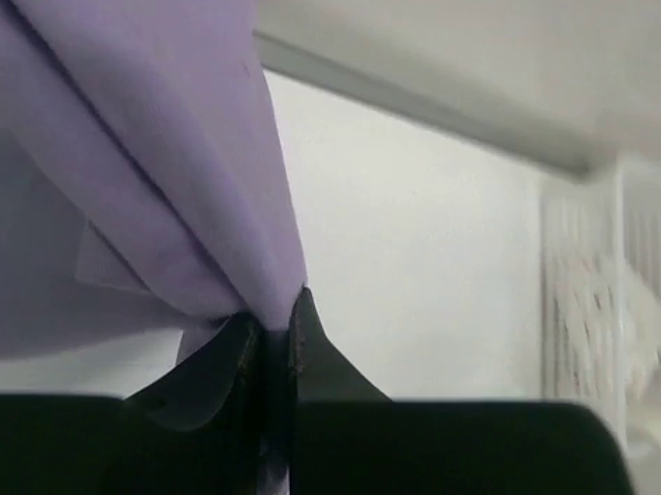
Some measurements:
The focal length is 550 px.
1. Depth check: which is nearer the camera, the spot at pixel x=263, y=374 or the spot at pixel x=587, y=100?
spot at pixel x=263, y=374
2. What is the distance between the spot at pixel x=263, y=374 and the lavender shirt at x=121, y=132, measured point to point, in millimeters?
62
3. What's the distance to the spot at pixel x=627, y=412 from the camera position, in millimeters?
735
